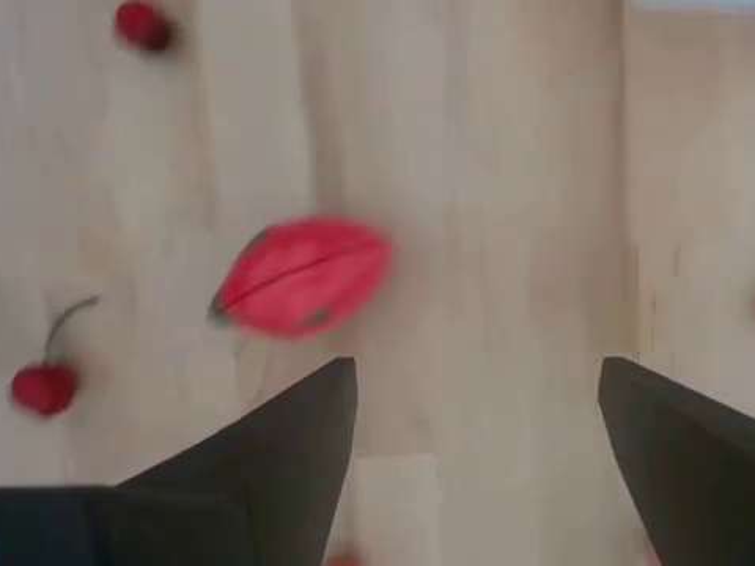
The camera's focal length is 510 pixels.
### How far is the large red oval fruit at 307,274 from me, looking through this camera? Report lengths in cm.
The large red oval fruit at 307,274 lies at roughly 19.0 cm from the camera.

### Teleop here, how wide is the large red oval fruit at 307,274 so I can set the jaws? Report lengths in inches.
The width across the large red oval fruit at 307,274 works out to 2.0 in.

